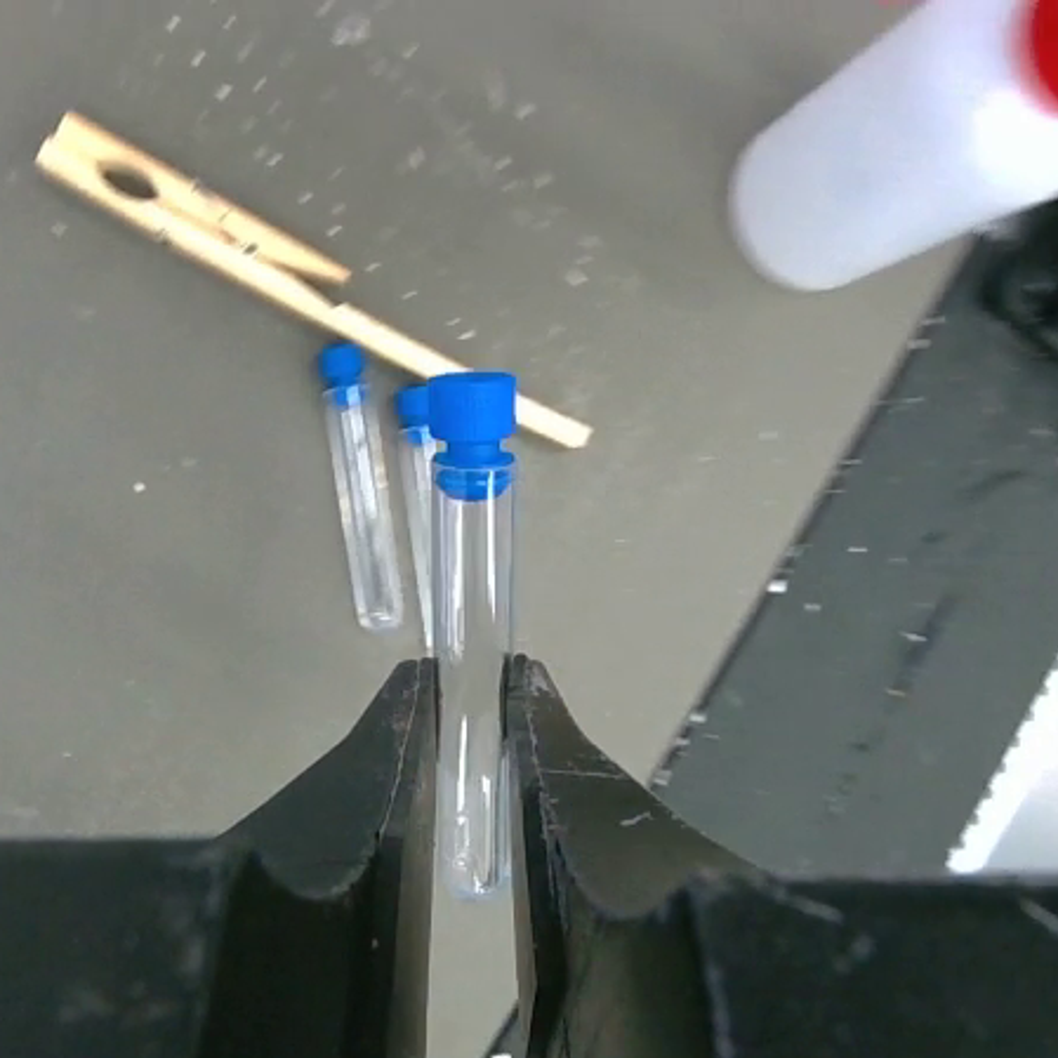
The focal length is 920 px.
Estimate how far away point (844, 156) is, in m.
0.252
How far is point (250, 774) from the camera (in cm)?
28.6
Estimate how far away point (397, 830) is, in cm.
8.2
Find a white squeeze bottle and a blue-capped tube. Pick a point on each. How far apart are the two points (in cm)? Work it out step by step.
White squeeze bottle: pixel (981, 107), depth ~ 21.3 cm
Blue-capped tube: pixel (472, 406), depth ~ 12.6 cm
Difference in the image plane ~ 14.7 cm
Depth difference = 21.3 - 12.6 = 8.7 cm
Total distance = sqrt(difference in the image plane**2 + depth difference**2) = sqrt(14.7**2 + 8.7**2) = 17.1 cm
